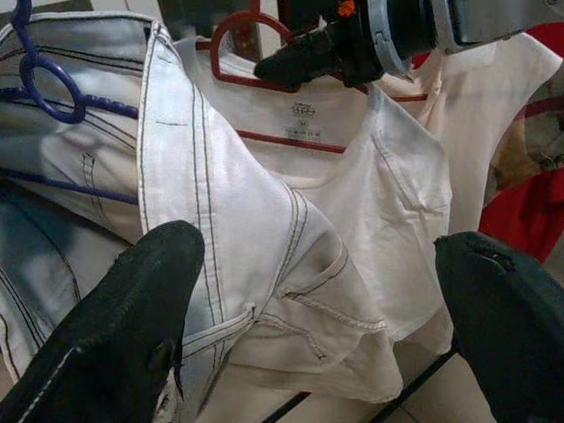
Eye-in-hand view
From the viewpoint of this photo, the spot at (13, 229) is 316 millimetres away.
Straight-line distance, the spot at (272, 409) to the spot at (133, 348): 879 millimetres.
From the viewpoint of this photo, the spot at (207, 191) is 185 millimetres away.
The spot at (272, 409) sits 836 millimetres from the camera.
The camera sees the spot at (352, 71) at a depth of 267 millimetres.
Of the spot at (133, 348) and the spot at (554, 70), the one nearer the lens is the spot at (133, 348).
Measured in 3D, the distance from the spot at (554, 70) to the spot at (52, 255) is 514 millimetres.
